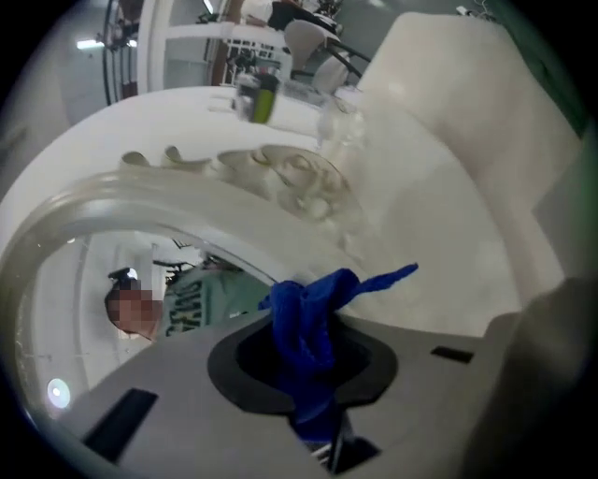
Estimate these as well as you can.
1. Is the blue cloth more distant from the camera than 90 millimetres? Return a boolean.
False
